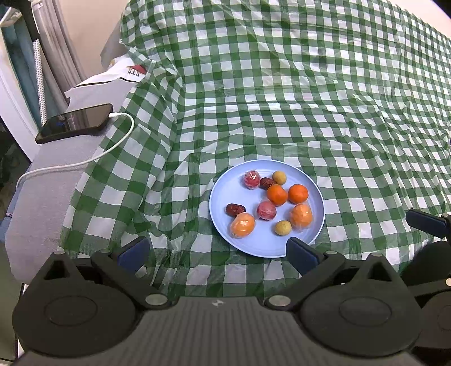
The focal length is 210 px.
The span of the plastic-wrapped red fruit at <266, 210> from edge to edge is three centimetres.
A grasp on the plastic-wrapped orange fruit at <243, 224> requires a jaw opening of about four centimetres.
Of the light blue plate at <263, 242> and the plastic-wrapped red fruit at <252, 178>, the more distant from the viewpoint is the plastic-wrapped red fruit.
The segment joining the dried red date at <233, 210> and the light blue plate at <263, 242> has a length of seven centimetres.
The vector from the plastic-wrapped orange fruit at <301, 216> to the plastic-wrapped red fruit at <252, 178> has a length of eleven centimetres.
